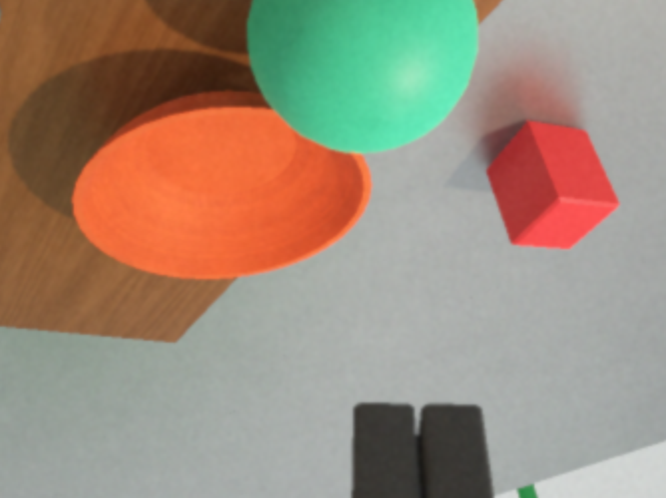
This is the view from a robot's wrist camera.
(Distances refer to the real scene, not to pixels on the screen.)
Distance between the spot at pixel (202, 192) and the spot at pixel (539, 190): 0.14 m
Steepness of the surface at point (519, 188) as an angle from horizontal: 90 deg
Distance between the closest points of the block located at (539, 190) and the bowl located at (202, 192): 0.07 m
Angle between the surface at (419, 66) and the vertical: 56 deg
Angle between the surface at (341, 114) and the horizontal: 22 deg
